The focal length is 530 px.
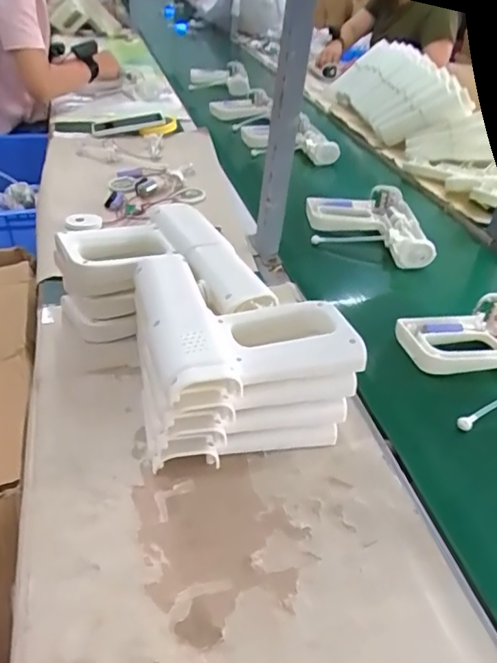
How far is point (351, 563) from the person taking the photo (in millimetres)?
435

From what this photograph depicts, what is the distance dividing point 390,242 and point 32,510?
0.656 m

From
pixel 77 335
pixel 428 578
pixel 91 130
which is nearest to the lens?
pixel 428 578

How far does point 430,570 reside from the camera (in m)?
0.429

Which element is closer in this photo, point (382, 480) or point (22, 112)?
point (382, 480)

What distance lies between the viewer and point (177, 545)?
44.0 cm

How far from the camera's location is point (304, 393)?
0.487m

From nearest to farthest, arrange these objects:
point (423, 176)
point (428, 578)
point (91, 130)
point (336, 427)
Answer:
point (428, 578) → point (336, 427) → point (423, 176) → point (91, 130)

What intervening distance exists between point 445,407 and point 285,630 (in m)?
0.364

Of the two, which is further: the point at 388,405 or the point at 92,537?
the point at 388,405

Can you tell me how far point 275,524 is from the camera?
0.460 m

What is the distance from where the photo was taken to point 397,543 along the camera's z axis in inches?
17.60

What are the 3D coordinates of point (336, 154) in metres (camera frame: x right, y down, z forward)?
(0.194, -0.391, 1.178)

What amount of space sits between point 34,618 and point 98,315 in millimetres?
321

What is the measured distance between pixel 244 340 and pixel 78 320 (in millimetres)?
223

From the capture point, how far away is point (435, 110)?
1228 millimetres

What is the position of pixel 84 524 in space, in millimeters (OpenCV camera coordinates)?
(-140, 164, 454)

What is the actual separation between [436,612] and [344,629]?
7.3cm

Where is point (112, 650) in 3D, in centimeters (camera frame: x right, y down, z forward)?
(-9.6, 22.4, 37.5)

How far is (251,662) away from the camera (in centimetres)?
37.4

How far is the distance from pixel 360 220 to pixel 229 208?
33.0 centimetres

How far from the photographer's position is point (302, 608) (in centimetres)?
40.5

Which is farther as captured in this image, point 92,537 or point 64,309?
point 64,309
